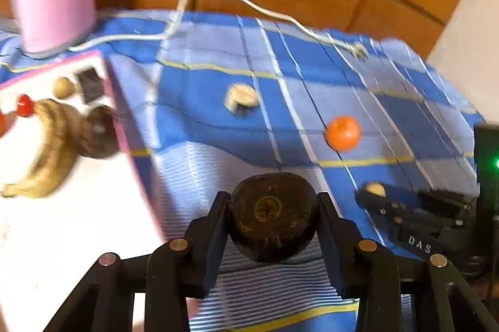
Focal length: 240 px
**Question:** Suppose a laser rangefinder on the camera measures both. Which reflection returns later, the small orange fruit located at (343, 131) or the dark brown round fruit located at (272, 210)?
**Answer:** the small orange fruit

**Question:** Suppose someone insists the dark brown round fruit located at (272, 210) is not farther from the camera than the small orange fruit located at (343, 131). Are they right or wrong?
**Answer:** right

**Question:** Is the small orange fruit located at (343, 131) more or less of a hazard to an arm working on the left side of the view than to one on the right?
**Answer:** less

